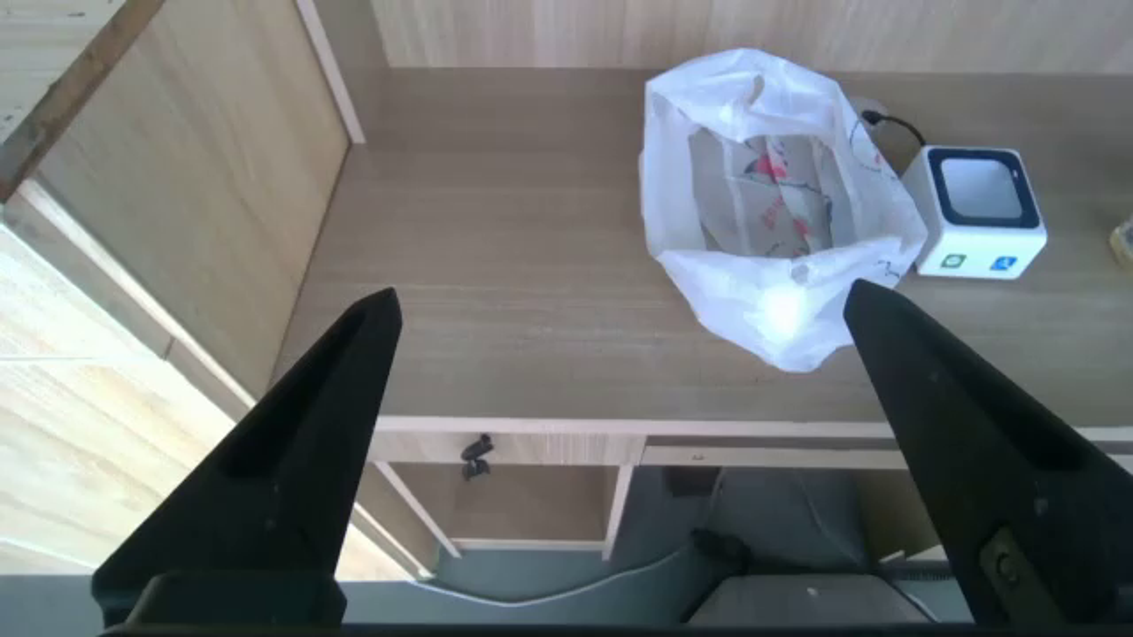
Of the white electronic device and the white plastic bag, the white electronic device is less tall.
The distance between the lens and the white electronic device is 520 millimetres.
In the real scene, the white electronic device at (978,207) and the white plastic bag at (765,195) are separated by 183 millimetres, point to point.
